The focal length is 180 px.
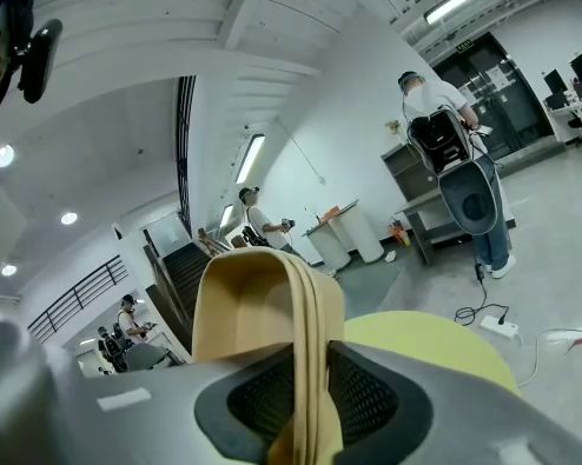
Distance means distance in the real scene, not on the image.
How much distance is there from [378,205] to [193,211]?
6.761 feet

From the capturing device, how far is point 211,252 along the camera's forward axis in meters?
2.381

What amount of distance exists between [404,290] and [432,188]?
0.631 m

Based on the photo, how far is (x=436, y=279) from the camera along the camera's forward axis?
28.26 inches

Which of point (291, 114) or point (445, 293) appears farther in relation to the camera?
point (291, 114)

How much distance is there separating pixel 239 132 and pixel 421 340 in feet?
5.598

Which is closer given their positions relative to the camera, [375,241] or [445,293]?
[445,293]

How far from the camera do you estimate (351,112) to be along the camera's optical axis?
104.1 centimetres

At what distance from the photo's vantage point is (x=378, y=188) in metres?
1.121

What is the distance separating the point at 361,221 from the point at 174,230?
4352 mm

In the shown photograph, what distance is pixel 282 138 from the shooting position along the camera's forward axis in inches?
61.97

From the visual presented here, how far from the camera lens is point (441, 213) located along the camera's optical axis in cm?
84.8

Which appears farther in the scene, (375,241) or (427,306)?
(375,241)

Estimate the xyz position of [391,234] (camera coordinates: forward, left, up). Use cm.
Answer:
(116.1, -72.9, -0.2)

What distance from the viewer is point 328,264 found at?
1.445 meters

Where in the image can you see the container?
(258, 311)

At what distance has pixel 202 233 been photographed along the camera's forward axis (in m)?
2.423

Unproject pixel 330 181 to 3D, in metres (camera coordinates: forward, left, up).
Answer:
(1.395, -0.308, 0.414)
